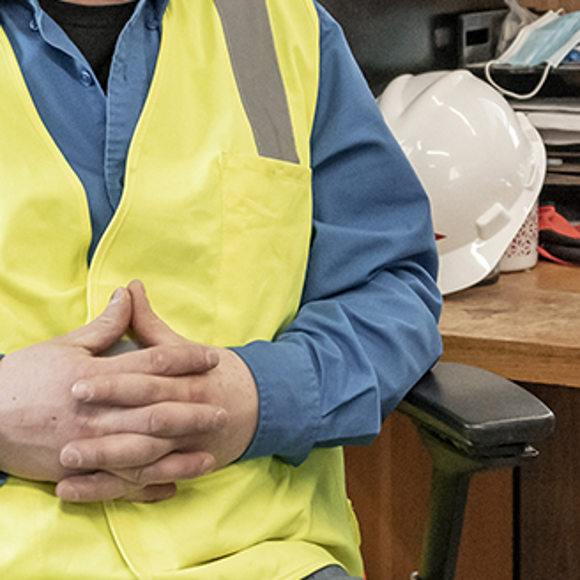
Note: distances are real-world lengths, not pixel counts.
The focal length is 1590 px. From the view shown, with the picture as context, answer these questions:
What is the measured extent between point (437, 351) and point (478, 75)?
0.87m

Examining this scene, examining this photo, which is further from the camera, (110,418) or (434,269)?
(434,269)

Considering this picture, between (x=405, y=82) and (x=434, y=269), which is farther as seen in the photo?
(x=405, y=82)

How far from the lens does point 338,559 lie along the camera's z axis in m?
1.42

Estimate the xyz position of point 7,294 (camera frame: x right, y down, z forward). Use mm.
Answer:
(-229, 4, 1278)

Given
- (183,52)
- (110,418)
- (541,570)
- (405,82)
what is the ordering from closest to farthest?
1. (110,418)
2. (183,52)
3. (405,82)
4. (541,570)

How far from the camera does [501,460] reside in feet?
4.25

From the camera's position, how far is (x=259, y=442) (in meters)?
1.29

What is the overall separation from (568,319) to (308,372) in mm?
489

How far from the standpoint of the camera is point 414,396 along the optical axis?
4.50 ft

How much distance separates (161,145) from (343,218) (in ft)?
0.69

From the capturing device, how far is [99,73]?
1431 mm

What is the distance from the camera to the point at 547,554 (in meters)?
2.43

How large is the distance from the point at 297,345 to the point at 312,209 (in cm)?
17

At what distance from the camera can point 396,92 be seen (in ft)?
6.31

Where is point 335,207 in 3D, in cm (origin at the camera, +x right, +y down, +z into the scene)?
(4, -8, 148)

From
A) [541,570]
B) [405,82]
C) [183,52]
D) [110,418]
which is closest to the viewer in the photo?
[110,418]

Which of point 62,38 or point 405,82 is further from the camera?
point 405,82

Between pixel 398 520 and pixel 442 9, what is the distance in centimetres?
72

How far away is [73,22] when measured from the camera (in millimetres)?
1434

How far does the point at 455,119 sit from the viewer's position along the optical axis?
74.0 inches

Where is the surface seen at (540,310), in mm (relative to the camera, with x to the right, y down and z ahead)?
(273, 22, 1762)

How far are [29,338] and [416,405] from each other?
1.10 feet
